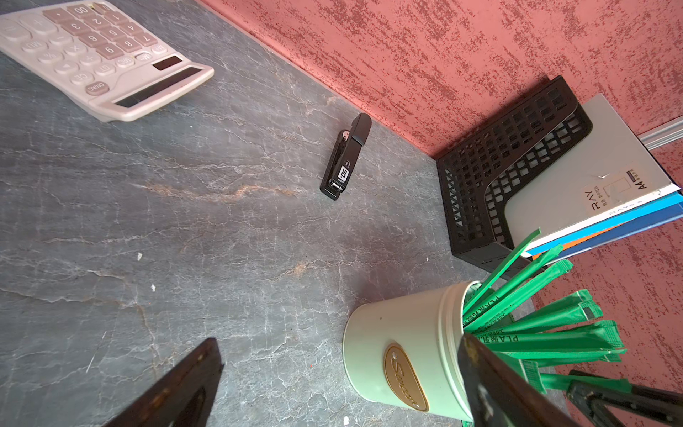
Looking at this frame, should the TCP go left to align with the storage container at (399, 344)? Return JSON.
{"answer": false}
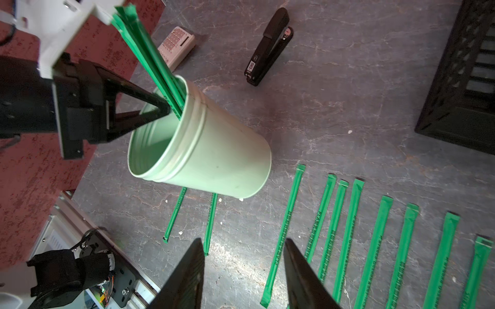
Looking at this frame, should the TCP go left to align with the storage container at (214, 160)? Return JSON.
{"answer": true}
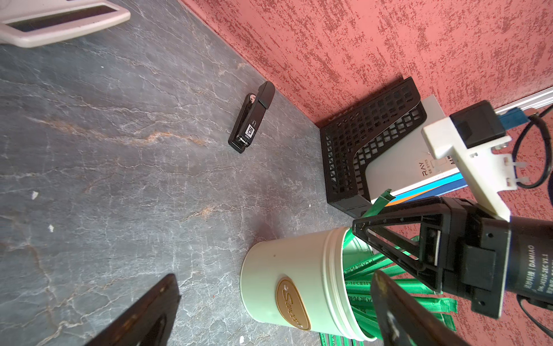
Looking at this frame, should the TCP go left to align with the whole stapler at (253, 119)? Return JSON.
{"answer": true}
